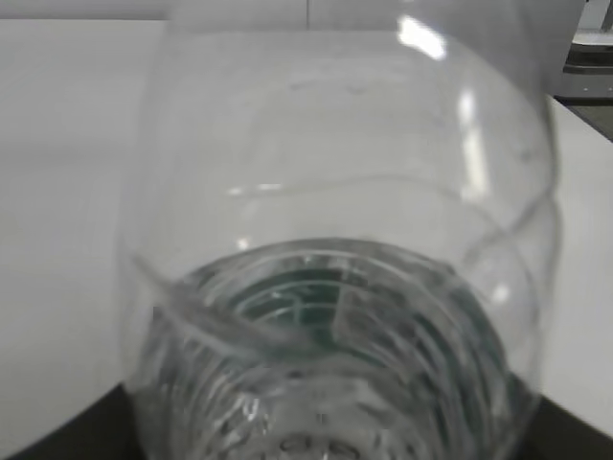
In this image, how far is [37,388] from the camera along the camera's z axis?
0.16m

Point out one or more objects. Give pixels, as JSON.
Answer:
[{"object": "bottle", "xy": [335, 250]}]

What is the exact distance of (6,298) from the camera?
0.650 feet

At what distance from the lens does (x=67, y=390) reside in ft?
0.54

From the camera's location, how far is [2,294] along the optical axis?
200 millimetres
